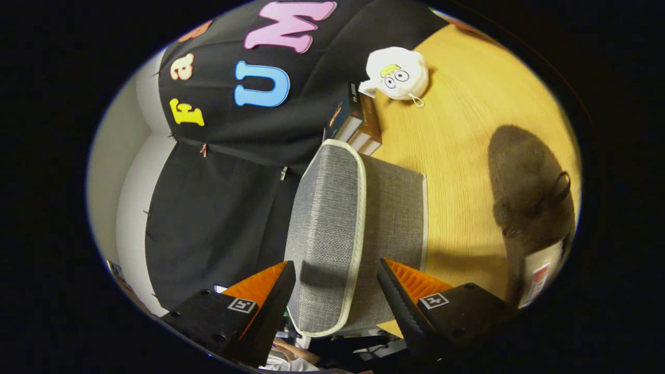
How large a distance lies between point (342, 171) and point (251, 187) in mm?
1024

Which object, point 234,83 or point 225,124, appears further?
point 225,124

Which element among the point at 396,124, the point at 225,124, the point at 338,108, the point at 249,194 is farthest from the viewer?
the point at 249,194

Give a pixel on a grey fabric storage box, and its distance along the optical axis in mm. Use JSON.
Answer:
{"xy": [395, 208], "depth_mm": 213}

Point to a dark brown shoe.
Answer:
[522,176]

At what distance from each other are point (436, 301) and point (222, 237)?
117.3cm

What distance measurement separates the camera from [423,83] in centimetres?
23.5

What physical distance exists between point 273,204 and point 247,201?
0.589 feet

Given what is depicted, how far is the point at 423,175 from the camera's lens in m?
0.259

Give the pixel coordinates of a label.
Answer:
(540, 272)

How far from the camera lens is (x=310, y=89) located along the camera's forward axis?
609 millimetres

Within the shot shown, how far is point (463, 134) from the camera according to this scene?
190 mm

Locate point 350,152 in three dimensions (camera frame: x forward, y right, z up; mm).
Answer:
(194, 16, 55)

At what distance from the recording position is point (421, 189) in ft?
0.806

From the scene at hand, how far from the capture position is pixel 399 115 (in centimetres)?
35.7

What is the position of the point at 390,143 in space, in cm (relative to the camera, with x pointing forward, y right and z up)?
(37.5, 12.9, 13.7)

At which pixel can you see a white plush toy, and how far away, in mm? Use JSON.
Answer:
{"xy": [397, 72], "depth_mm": 237}

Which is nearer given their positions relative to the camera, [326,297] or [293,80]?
[326,297]

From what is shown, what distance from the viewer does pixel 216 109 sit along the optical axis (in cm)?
68.4

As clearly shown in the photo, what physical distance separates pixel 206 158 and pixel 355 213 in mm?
1315

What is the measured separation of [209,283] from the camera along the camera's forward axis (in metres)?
0.745
